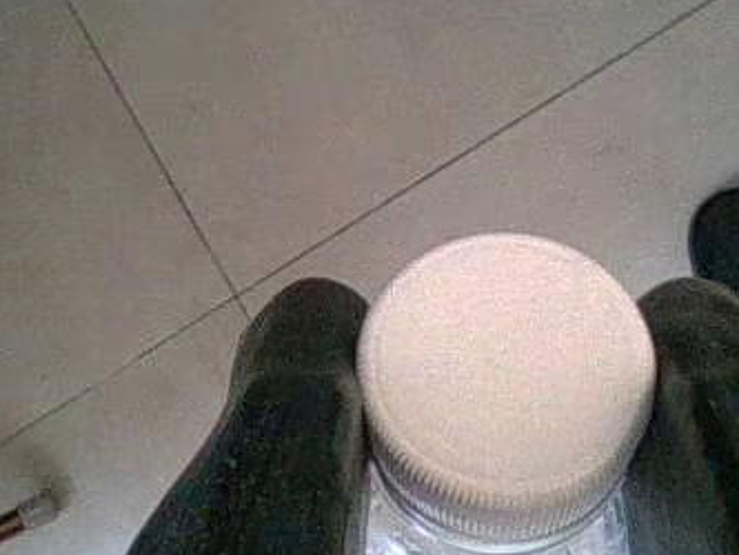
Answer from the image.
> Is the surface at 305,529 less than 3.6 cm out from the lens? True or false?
False.
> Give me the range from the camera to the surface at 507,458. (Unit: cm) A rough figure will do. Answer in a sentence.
I'd estimate 8 cm.
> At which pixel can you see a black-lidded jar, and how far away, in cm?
I don't see any black-lidded jar in this image.
